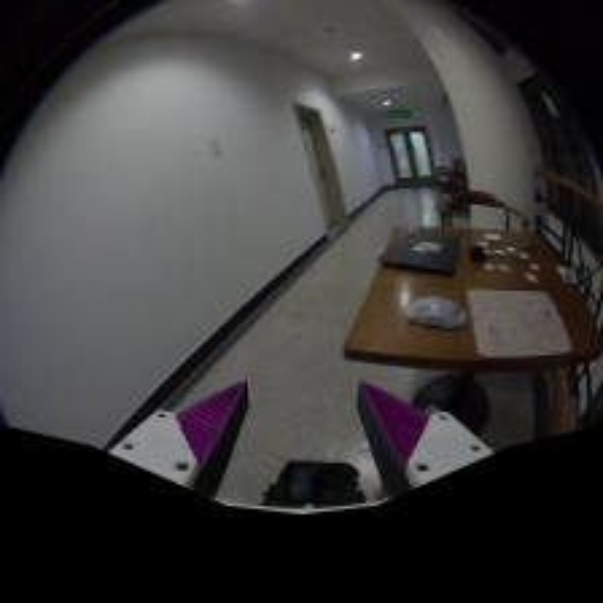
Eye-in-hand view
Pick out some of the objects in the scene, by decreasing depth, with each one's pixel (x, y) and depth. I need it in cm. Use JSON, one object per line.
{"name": "glass double door", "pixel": [410, 149], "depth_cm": 505.4}
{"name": "wooden chair", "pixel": [467, 197], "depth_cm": 114.0}
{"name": "black laptop", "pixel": [423, 251], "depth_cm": 63.5}
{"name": "clear plastic bag", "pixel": [426, 310], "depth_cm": 39.6}

